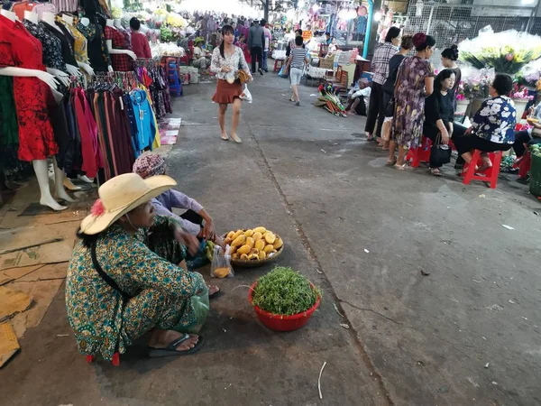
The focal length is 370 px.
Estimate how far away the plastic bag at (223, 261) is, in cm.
313.9
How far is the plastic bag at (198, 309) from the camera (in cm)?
248.4
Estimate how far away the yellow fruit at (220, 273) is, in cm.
312.5
